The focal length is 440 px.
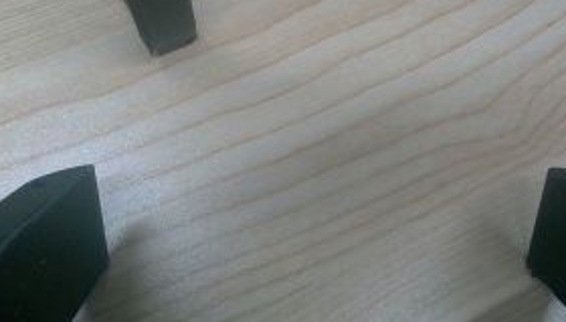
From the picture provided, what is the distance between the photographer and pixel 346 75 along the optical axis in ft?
0.507

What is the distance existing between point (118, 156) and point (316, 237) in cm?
6.7

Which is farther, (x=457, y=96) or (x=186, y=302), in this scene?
(x=457, y=96)

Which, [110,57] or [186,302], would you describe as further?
[110,57]

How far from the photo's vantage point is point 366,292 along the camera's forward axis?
0.407 feet

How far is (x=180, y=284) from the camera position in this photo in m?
0.122

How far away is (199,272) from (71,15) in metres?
0.110

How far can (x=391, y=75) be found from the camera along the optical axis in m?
0.155

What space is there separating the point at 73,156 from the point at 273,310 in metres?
0.079

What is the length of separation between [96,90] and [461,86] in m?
0.126

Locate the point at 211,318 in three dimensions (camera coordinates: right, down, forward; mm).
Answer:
(-20, 43, 119)

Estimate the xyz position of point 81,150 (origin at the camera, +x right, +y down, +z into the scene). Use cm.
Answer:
(-6.4, -0.3, 13.9)

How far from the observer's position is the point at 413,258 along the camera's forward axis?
0.129 meters

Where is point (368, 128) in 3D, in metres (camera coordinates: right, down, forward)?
(0.028, -0.011, 0.146)

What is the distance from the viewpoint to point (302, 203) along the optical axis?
5.25 inches

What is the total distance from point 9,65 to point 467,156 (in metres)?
0.157

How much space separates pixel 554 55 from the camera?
162mm

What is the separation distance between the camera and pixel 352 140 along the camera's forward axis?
0.143m

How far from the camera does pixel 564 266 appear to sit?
86mm

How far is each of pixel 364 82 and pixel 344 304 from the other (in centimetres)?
7.5
